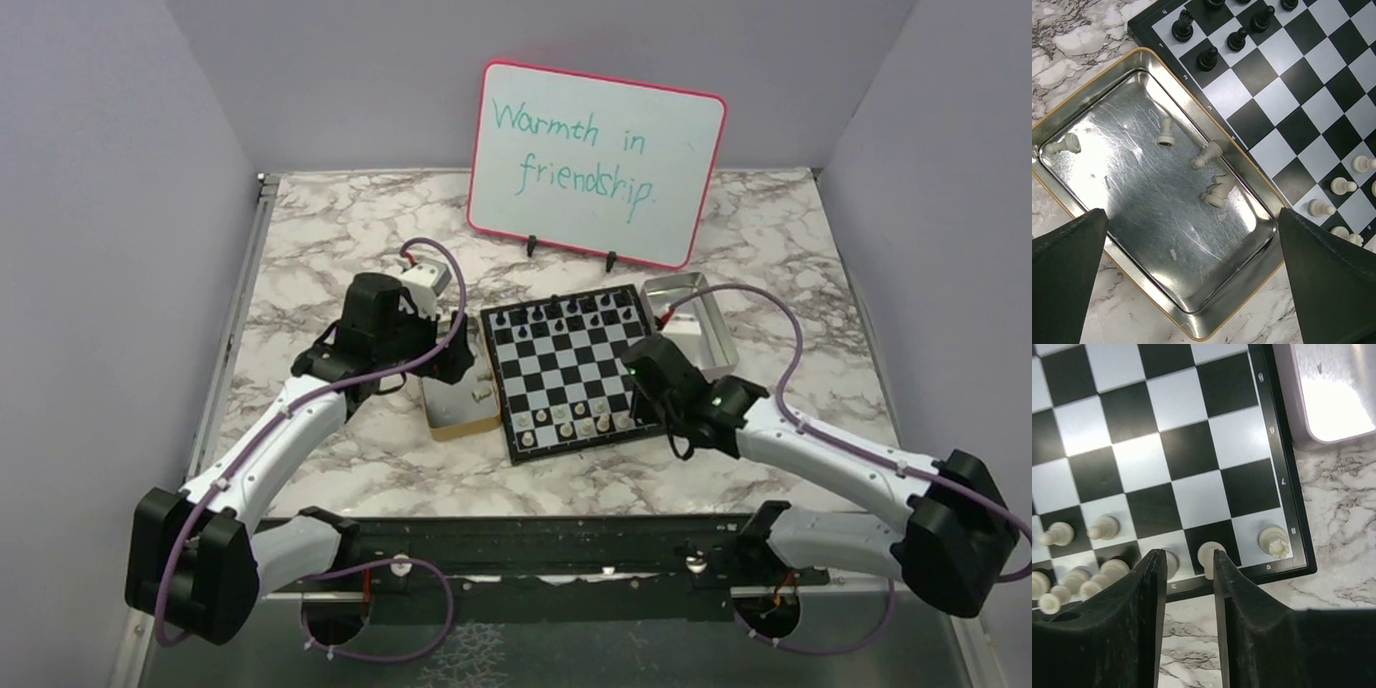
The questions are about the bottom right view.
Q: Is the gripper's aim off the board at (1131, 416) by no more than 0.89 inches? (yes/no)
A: no
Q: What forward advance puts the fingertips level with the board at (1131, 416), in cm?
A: 9.1 centimetres
